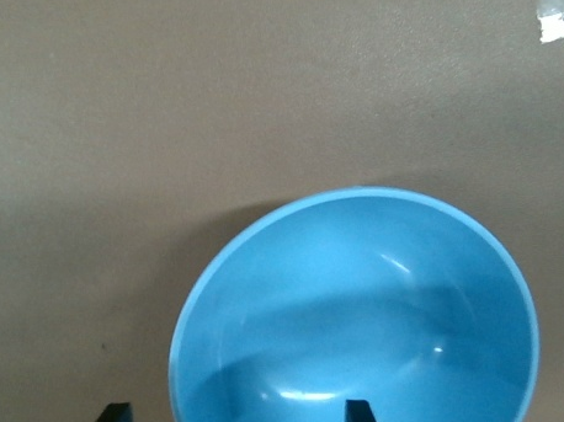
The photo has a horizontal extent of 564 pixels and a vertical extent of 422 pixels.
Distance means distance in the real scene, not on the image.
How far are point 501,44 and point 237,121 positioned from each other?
0.119 metres

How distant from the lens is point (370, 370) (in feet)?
0.707

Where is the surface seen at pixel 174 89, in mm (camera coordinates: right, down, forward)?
(-44, -50, 198)

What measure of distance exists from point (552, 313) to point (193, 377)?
0.177 meters

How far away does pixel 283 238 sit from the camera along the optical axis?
20.0 centimetres

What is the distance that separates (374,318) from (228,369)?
6.9 centimetres

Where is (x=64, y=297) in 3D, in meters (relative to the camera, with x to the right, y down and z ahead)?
(-0.095, 0.038, 0.203)

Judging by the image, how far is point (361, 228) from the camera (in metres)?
0.199

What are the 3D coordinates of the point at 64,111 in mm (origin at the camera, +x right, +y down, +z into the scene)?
(-88, -40, 194)

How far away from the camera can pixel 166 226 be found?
8.06 inches

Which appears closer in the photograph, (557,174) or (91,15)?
(91,15)

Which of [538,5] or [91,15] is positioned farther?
[538,5]

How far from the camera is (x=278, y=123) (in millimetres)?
205

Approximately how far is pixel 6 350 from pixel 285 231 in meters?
0.134

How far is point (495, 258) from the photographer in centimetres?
17.0

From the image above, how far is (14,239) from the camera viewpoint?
0.648ft

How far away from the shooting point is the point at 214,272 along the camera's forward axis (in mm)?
153

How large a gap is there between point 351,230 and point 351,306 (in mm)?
37

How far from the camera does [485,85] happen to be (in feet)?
0.701

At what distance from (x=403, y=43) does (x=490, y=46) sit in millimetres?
39

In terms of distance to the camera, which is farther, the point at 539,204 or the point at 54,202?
the point at 539,204
